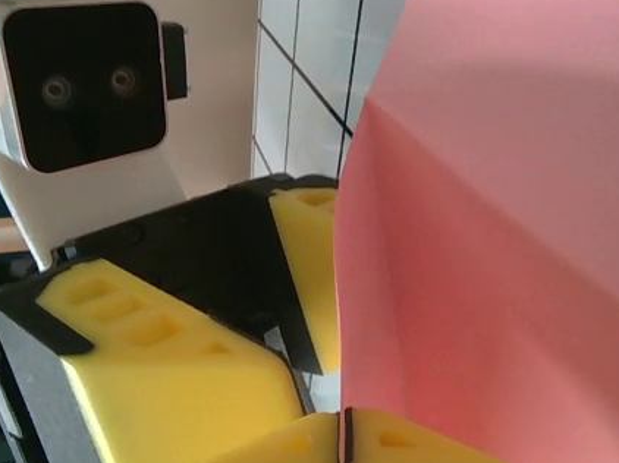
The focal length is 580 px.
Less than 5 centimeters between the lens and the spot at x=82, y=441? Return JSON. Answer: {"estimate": false}
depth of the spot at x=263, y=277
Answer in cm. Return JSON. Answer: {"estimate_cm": 18.5}
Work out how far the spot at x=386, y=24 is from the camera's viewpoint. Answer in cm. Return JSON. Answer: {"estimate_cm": 23.9}
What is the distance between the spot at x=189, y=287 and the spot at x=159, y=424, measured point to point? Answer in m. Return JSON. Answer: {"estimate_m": 0.077}
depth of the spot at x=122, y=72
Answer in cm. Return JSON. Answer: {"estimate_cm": 16.0}
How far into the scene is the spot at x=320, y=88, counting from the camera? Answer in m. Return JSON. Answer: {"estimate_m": 0.327}
